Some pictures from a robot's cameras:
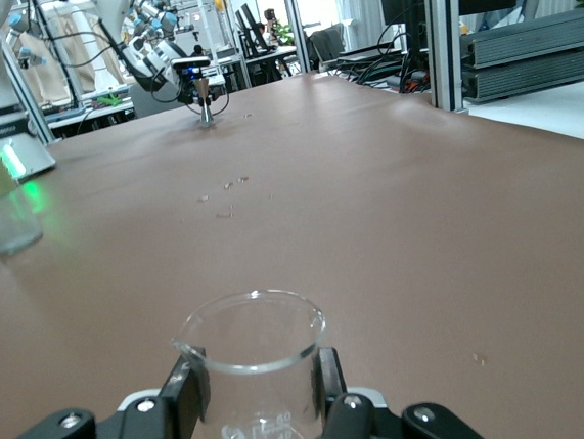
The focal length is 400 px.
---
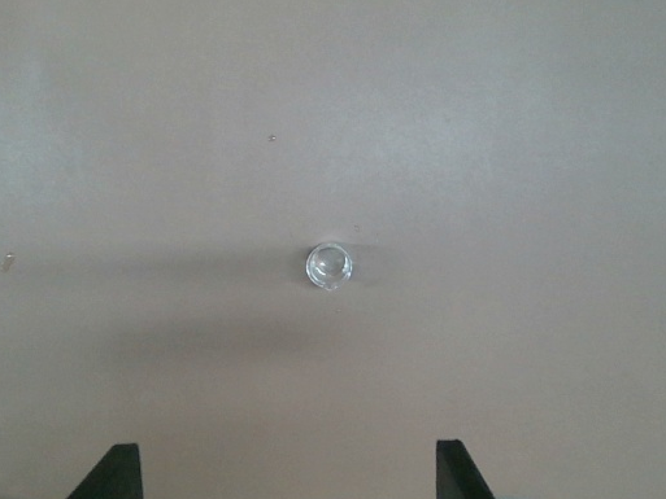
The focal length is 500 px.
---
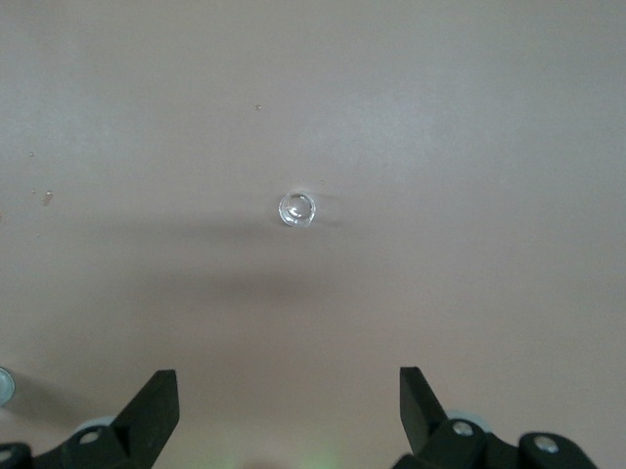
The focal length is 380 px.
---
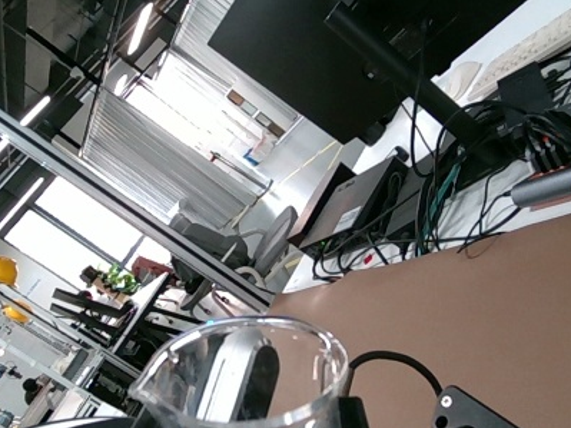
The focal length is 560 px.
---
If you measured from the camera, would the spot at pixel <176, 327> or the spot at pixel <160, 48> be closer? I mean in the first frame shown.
The spot at pixel <176, 327>
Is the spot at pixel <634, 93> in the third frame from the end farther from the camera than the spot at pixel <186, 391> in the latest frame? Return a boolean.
True
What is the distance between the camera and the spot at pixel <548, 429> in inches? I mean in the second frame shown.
25.4 in
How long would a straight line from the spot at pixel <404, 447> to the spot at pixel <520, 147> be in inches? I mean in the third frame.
21.2 in
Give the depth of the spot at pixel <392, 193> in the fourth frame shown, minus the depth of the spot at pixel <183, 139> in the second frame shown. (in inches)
15.8 in
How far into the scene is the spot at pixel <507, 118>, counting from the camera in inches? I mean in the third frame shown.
22.1 in
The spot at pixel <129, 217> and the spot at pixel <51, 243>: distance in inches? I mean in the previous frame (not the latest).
5.6 in
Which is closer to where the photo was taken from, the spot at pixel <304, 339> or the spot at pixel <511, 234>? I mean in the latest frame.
The spot at pixel <304, 339>
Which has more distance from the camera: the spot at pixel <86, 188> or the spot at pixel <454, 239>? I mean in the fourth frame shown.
The spot at pixel <86, 188>
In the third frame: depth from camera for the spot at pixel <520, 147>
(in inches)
22.4 in
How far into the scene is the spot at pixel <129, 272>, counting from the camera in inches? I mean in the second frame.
24.6 in
